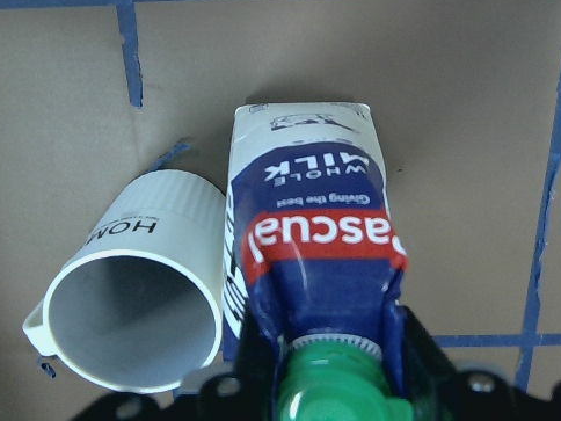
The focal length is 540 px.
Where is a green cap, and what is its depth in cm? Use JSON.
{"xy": [335, 380], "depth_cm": 12.8}
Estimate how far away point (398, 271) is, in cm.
14.9
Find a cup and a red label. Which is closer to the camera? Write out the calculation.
Cup: pixel (129, 313), depth ≈ 30.6 cm
Red label: pixel (335, 232), depth ≈ 15.3 cm
Compare the depths: 15.3 < 30.6
Closer: red label
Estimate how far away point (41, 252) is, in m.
0.35
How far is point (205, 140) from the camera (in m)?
0.32
